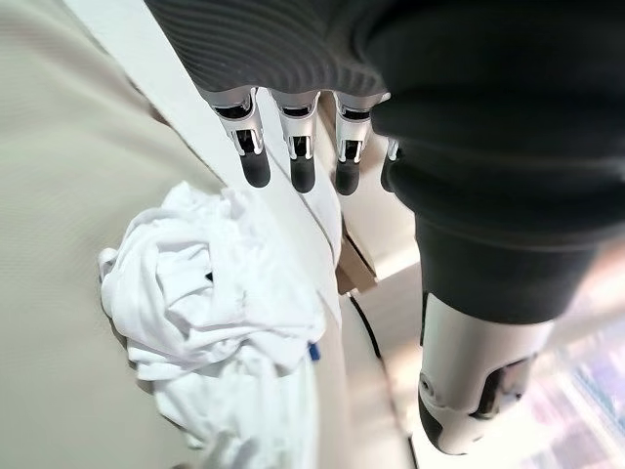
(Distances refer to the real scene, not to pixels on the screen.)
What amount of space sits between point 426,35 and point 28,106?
0.931 feet

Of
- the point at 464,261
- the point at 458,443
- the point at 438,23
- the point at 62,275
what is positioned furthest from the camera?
the point at 62,275

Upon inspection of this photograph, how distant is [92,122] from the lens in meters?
0.259

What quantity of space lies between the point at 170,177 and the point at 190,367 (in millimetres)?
197

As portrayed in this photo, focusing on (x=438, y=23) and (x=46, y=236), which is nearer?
(x=438, y=23)

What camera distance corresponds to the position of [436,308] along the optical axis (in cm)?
9.3

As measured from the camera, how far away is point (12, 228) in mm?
167

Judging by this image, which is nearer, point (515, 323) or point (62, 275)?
point (515, 323)

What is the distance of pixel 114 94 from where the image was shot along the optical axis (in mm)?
307

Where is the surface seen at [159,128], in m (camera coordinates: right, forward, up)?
(-0.184, 0.350, 0.139)

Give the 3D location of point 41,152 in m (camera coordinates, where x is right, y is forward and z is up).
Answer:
(-0.188, 0.205, 0.066)

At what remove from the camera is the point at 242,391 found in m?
0.239

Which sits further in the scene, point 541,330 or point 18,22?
point 18,22

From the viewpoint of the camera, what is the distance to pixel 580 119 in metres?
0.047

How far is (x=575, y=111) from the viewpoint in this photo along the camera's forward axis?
4.7cm

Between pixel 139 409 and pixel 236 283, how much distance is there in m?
0.110

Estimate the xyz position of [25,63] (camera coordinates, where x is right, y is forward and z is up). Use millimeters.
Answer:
(-223, 226, 142)

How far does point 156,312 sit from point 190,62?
0.565 feet

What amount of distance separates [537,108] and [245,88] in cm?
7.6

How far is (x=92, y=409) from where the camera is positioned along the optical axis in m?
0.164

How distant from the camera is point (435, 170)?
0.203 feet

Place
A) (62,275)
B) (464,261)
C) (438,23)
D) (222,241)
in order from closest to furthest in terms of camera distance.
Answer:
(438,23), (464,261), (62,275), (222,241)

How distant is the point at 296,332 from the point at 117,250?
0.582 ft
